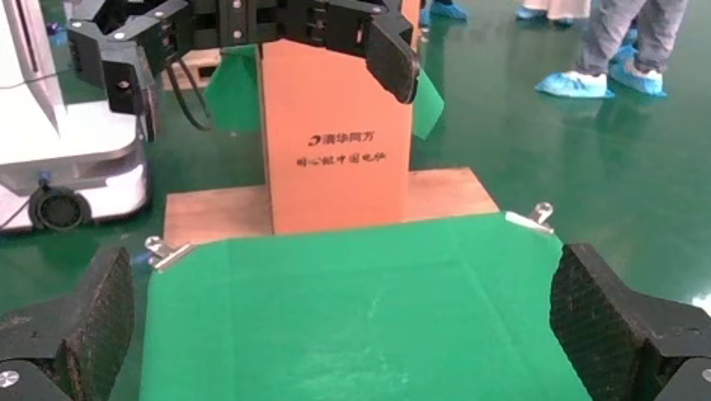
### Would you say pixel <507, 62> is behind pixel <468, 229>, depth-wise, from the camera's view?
yes

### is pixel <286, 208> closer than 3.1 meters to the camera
yes

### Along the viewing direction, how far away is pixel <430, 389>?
0.76 meters

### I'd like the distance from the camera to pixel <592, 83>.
3.12 meters

